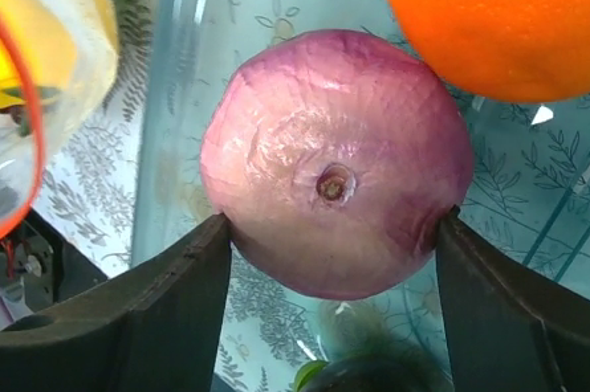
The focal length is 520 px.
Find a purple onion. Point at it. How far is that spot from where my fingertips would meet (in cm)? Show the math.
Where the fingertips would meet: at (335, 227), depth ~ 14.9 cm
Purple onion: at (337, 148), depth ~ 12.7 cm
Ahead = object depth - fingertip depth = 12.7 - 14.9 = -2.2 cm
Right of the fingertips ~ 0.1 cm
Down from the fingertips ~ -2.2 cm
Total distance = sqrt(ahead**2 + right**2 + down**2) = sqrt((-2.2)**2 + 0.1**2 + (-2.2)**2) = 3.1 cm
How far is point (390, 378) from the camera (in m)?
0.21
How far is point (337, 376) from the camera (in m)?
0.22
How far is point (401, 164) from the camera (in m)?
0.13
